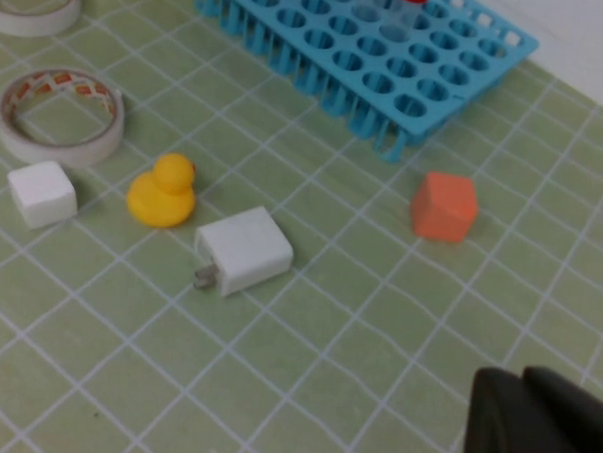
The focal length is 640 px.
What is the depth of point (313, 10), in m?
0.584
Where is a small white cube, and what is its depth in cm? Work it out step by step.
Location: (42, 192)
Edges: (34, 164), (53, 223)
Apparent size = sqrt((53 - 34)**2 + (223 - 164)**2) = 62 px
Real size ~ 4.2 cm
Depth = focal length * real size / apparent size = 640 * 4.2 / 62 = 43.4 cm
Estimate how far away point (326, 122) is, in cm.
55.9
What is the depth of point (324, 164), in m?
0.529
